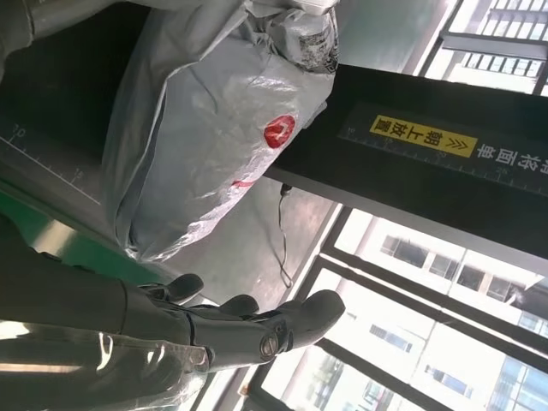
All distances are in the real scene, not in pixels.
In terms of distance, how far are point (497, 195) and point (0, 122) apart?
12.54 inches

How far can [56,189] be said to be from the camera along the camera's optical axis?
0.710 feet

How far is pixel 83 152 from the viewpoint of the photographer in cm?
22.3

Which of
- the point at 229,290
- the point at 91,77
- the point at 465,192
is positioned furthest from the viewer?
the point at 229,290

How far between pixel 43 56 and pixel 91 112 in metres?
0.040

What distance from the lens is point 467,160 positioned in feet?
0.967

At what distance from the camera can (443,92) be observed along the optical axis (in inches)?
12.82

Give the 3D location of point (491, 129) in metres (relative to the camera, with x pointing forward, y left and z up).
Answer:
(0.299, -0.168, 0.059)

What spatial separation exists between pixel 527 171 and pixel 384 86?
136 millimetres

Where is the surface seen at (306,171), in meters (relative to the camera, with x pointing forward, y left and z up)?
(0.337, -0.029, 0.030)

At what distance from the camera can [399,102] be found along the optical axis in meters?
0.335

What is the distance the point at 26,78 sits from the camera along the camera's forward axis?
18.2cm

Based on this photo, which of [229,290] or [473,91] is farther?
[229,290]

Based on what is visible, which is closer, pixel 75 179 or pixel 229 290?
pixel 75 179

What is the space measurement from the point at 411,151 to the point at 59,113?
26.0cm

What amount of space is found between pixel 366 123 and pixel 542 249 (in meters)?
0.162

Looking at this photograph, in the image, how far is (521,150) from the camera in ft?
0.935

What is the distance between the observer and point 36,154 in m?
0.199

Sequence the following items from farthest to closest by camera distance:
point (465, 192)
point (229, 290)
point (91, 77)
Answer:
point (229, 290)
point (465, 192)
point (91, 77)

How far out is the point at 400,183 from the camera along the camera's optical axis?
305 mm

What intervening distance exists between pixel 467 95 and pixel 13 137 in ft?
1.084

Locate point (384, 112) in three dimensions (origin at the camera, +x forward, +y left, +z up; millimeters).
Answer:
(336, -97, 82)
